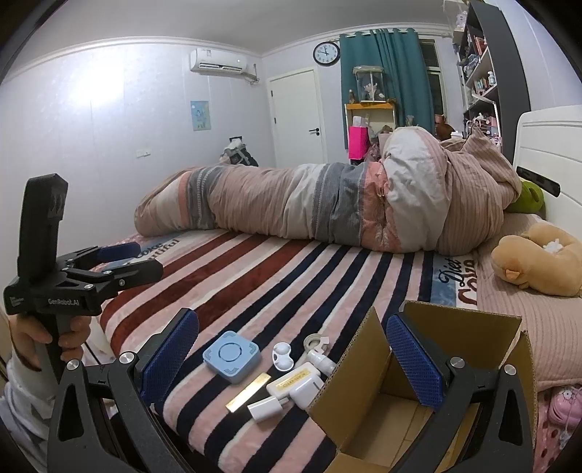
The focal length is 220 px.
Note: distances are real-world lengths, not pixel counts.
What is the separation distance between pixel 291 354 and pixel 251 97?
11.984ft

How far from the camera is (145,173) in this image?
194.1 cm

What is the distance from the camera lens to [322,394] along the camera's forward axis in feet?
0.45

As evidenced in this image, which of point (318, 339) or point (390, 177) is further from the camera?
point (390, 177)

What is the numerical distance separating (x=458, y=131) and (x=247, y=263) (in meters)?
2.98

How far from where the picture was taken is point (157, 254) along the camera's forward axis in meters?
0.78

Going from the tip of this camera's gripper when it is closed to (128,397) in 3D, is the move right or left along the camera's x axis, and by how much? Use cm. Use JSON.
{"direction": "left", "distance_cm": 5.3}

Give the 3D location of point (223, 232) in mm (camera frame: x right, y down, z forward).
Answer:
(-276, -65, 898)

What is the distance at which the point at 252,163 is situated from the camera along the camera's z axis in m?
2.56

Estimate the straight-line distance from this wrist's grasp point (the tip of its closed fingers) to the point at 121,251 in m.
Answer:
0.23

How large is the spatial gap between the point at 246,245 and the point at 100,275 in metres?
0.66

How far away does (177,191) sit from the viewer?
839mm

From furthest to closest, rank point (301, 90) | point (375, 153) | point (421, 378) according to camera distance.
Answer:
point (301, 90) → point (375, 153) → point (421, 378)

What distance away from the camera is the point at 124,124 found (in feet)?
5.14

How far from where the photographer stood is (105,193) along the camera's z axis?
1.60 m

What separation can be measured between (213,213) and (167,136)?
6.417 feet

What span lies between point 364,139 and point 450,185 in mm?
2342

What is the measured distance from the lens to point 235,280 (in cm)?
59.3

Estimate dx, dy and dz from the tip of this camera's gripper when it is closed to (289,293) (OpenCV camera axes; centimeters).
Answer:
(-0.4, 7.1, 40.2)

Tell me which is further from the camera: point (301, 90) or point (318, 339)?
point (301, 90)

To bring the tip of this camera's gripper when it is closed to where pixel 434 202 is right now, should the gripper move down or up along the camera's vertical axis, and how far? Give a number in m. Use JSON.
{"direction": "up", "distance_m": 0.151}

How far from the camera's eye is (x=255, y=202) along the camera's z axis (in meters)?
0.74

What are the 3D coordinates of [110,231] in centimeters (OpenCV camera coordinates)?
(-183.7, -16.6, 172.4)

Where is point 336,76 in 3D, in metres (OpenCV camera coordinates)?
(0.651, -2.442, 2.453)

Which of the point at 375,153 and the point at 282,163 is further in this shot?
the point at 282,163

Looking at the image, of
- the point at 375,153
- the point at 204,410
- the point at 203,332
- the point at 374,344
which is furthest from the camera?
the point at 375,153

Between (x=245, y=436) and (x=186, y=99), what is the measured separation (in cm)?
304.3
